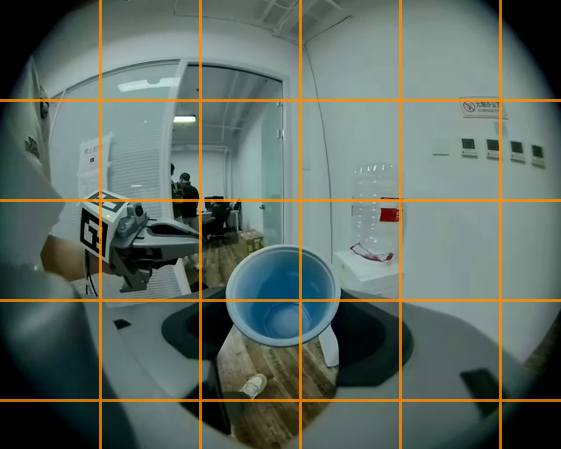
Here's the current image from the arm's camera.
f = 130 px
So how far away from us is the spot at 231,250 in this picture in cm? 271.7 cm.
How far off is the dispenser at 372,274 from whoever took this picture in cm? 48.6 cm.
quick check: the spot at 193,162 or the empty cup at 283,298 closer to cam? The empty cup at 283,298.
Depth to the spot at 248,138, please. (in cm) 259.2 cm.
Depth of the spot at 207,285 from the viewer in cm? 158.8 cm.
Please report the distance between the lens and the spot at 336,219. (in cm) 100.1 cm.
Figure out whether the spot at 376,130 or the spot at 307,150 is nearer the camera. The spot at 376,130.
